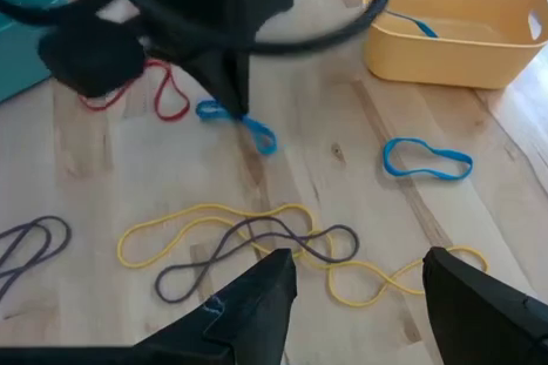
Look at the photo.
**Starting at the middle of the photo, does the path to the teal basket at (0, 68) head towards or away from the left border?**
towards

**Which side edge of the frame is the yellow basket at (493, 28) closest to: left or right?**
right

